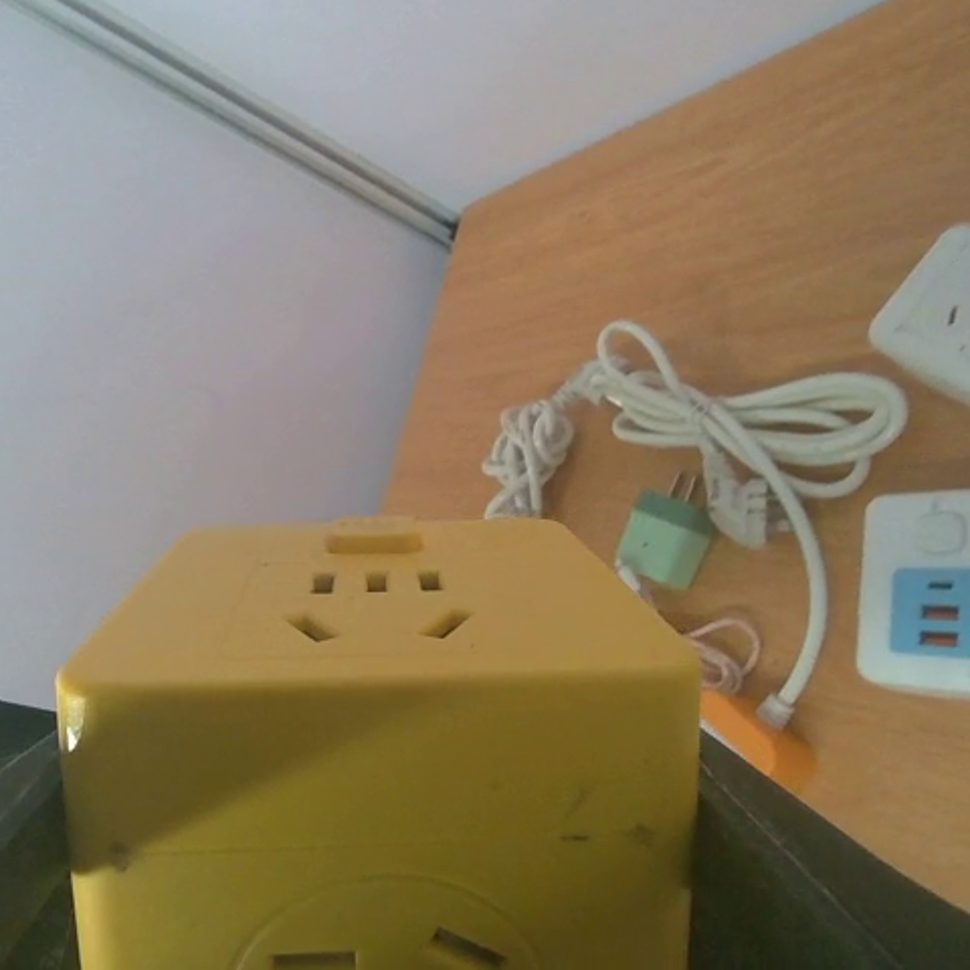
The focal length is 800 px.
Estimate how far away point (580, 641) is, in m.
0.08
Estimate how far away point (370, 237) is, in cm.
79.9
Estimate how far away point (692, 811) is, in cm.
7.2
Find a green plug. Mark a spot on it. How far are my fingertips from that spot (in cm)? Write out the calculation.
Where the fingertips would meet: at (389, 760), depth ≈ 9.5 cm
Green plug: at (667, 542), depth ≈ 42.3 cm
Forward = object depth − fingertip depth = 42.3 − 9.5 = 32.8 cm
Right of the fingertips ≈ 15.1 cm
Down from the fingertips ≈ 0.0 cm
Total distance = √(forward² + right² + down²) = √(32.8² + 15.1² + 0.0²) = 36.1 cm
